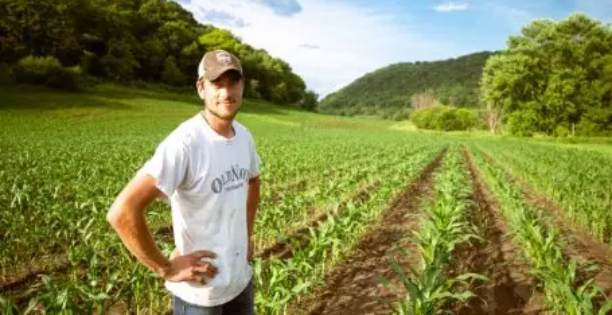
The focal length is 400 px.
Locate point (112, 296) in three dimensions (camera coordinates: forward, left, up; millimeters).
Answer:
(4096, 1988, -1419)

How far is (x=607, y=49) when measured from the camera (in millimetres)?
50853

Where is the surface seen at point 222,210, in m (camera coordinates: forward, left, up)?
(2.22, 0.47, -0.29)

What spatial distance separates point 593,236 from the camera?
8498 millimetres

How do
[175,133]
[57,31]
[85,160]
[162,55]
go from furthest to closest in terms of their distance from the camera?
[162,55], [57,31], [85,160], [175,133]

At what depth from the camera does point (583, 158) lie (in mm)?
19971

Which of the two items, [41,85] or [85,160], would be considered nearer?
[85,160]

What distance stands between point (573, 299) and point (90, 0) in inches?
2742

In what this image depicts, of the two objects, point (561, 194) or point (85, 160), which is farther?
point (85, 160)

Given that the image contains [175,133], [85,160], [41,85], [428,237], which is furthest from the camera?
[41,85]

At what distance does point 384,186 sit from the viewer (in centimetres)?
1082

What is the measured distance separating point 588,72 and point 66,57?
67330 millimetres

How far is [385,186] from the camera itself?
10.8 m

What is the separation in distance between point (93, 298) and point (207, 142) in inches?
95.3

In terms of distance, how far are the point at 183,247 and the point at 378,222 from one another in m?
7.77

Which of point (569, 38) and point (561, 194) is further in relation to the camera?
point (569, 38)

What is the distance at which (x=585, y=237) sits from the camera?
8481mm

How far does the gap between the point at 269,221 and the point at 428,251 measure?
3160 mm

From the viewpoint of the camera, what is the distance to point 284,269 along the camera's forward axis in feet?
15.0

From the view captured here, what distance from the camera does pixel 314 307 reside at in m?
5.38

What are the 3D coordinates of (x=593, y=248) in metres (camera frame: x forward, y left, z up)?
(7.77, -5.53, -1.73)

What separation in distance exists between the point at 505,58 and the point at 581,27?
11.6m

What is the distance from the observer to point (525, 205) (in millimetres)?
8344
